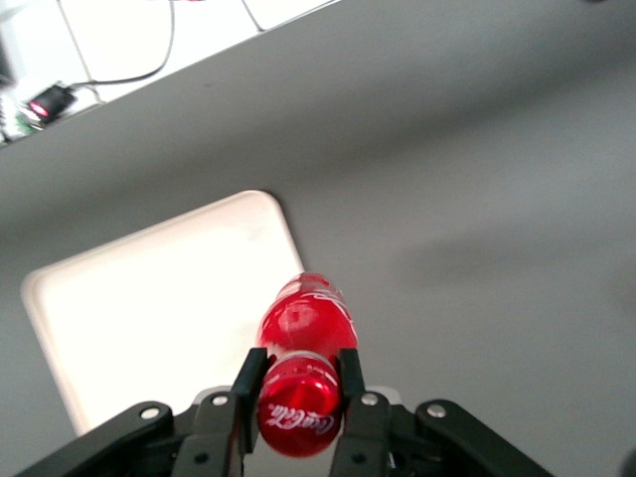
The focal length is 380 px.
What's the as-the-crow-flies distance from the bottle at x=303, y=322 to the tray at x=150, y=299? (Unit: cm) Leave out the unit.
41.9

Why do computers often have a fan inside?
The fan moves air through the computer to keep its parts from overheating.

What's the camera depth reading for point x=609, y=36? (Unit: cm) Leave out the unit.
43.9

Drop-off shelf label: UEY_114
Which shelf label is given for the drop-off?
The drop-off shelf label is UEY_114.

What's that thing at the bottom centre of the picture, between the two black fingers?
It's a red Coca-Cola bottle.

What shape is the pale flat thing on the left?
A rectangle with rounded corners

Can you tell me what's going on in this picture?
A black gripper is at a red Coca-Cola bottle above a grey surface, with a pale tray lying to the left.

